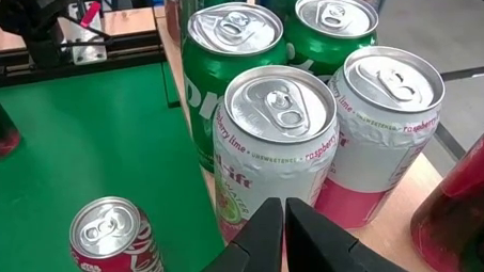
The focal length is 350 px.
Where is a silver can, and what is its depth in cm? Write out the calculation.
Pixel: (276, 126)
Edge pixels: (215, 155), (335, 151)
Apparent span = sqrt((335 - 215)**2 + (155 - 151)**2) = 120 px
True span ~ 5.9 cm
Depth = focal length * true span / apparent span = 350 * 5.9 / 120 = 17.2 cm
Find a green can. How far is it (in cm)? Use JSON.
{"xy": [233, 43], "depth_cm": 19.4}
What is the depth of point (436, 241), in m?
0.230
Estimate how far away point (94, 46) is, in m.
0.577
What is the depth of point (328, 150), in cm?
16.7
